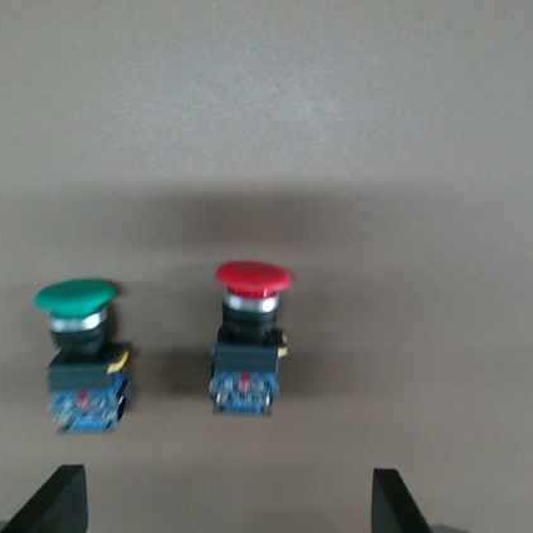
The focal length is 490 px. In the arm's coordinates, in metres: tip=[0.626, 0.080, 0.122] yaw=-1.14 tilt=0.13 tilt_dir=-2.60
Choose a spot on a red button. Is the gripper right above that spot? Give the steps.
Red button: at (253, 333)
Where the gripper would land: (240, 374)
Error right in the image ~ 0.006 m
Error up in the image ~ 0.021 m
Image right, in the arm's axes = (cos(yaw), sin(yaw)) = (cos(-1.14), sin(-1.14)) = (0.418, -0.909)
Image up, in the arm's axes = (-sin(yaw), cos(yaw)) = (0.909, 0.418)
Move = error right * image right + error up * image up = 0.006 * (0.418, -0.909) + 0.021 * (0.909, 0.418) = (0.022, 0.003) m
Goal = tip + move = (0.626, 0.080) + (0.022, 0.003) = (0.648, 0.083) m
Length of the move = sqrt(0.022**2 + 0.003**2) = 0.022 m
Lined up (within 0.02 m)? 0.022 >= 0.02, so no
